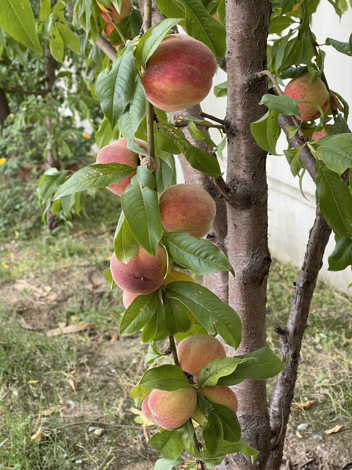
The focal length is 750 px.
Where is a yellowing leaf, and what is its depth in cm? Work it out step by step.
Pixel: (177, 277)
Endpoints: (166, 277), (192, 277)
Size in pixels = 192 - 166 = 26 px
Actual size ≈ 2.9 cm
Distance = focal length * actual size / size in pixels = 750 * 2.9 / 26 = 83.7 cm
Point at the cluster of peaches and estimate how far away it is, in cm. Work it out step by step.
Pixel: (187, 397)
Endpoints: (162, 427), (218, 340)
Size in pixels = sqrt((218 - 162)^2 + (427 - 340)^2) = 103 px
Actual size ≈ 11.2 cm
Distance = focal length * actual size / size in pixels = 750 * 11.2 / 103 = 81.6 cm
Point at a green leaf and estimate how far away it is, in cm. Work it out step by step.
Pixel: (142, 209)
Endpoints: (137, 167), (150, 253)
Size in pixels = sqrt((150 - 137)^2 + (253 - 167)^2) = 87 px
Actual size ≈ 8.3 cm
Distance = focal length * actual size / size in pixels = 750 * 8.3 / 87 = 71.6 cm
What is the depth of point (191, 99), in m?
0.78
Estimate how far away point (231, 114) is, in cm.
90.7
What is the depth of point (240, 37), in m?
0.88
